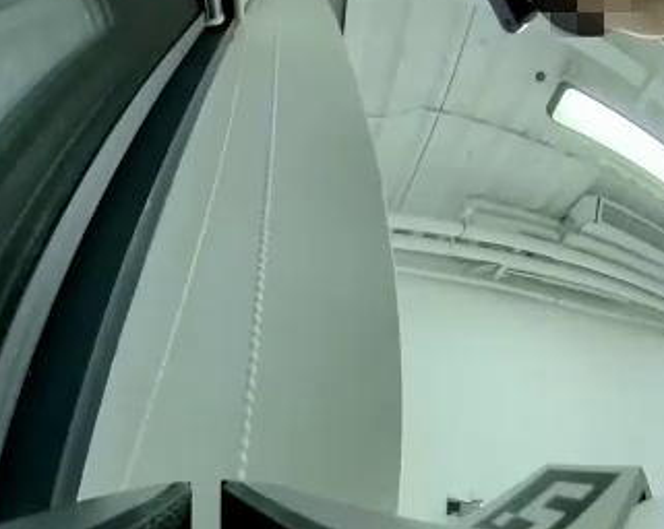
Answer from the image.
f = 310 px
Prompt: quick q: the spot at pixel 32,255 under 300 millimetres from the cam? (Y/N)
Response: Y.

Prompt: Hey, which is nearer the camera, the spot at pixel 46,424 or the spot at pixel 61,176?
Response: spot at pixel 46,424

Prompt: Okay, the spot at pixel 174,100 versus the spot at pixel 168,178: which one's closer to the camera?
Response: spot at pixel 168,178

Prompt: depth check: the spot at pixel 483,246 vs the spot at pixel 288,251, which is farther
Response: spot at pixel 483,246

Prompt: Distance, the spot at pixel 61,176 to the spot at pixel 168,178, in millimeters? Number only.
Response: 125

